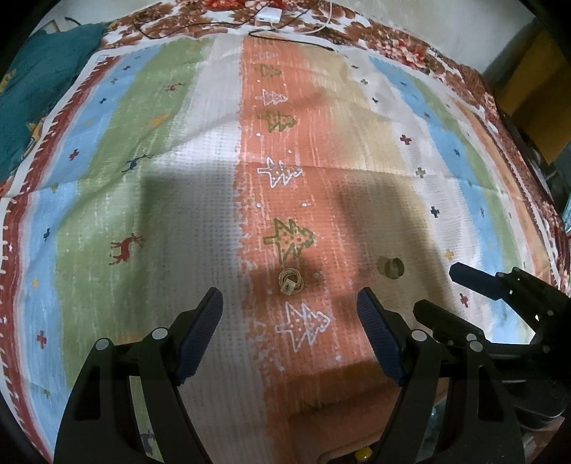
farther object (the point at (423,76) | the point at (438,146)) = the point at (423,76)
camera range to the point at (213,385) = 12.2 cm
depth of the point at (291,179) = 20.2 cm
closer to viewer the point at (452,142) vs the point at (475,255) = the point at (475,255)
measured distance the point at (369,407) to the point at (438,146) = 37.8 cm
